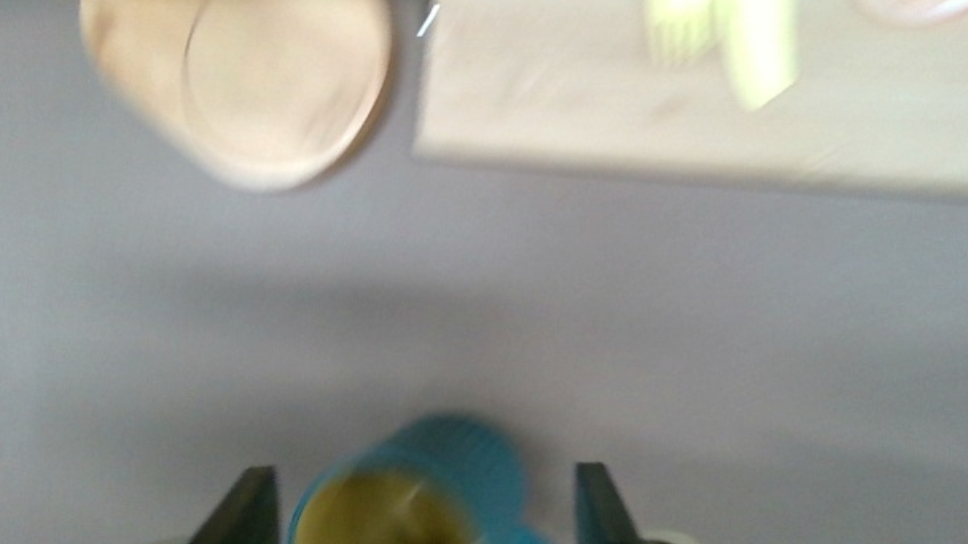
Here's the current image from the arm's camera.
How far do the arm's fingertips sit from the handle at column 529, row 543? Tell me briefly. Straight-line range from the fingertips to the handle at column 529, row 543: 157 mm.
